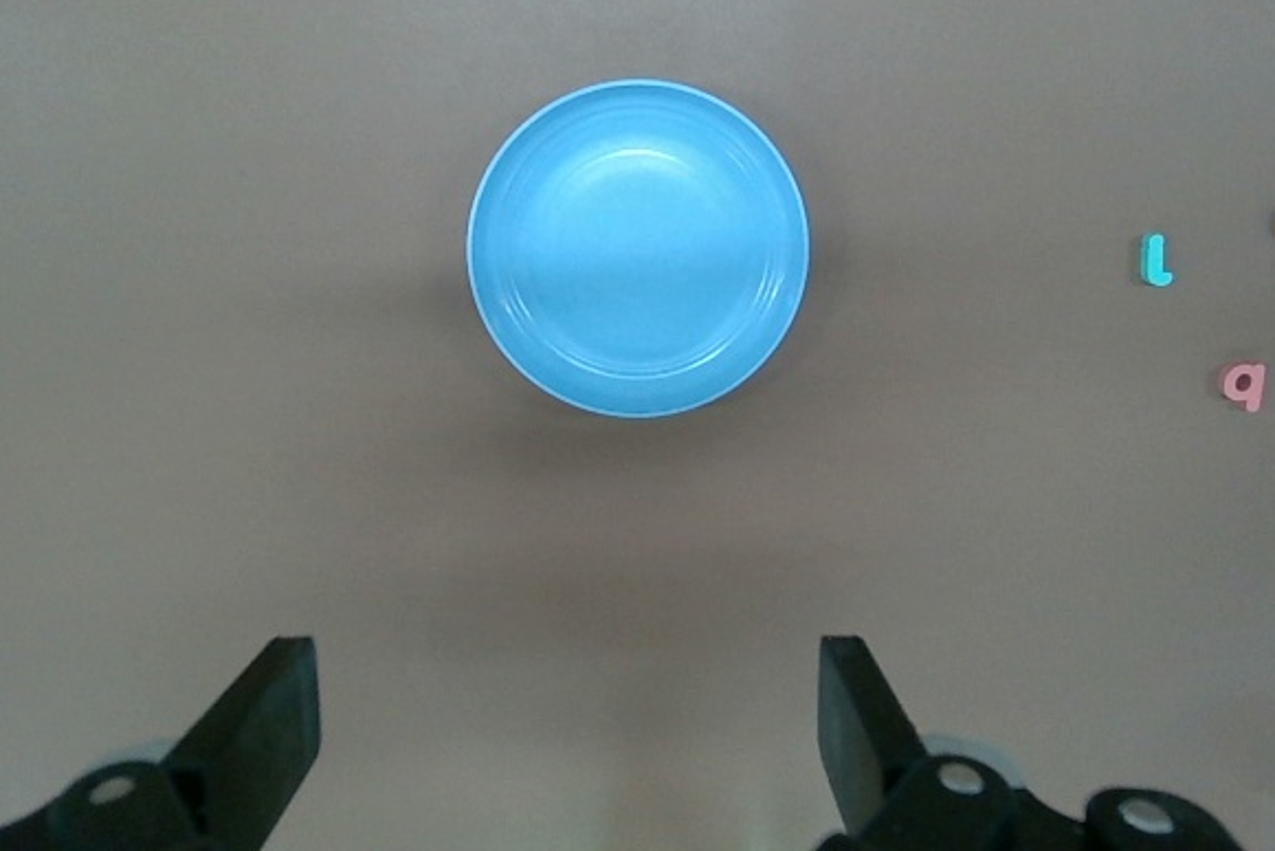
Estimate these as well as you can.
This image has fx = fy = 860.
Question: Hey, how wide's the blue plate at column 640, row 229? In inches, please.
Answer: roughly 7.7 in

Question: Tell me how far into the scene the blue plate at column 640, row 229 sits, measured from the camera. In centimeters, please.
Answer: Roughly 50.6 cm from the viewpoint.

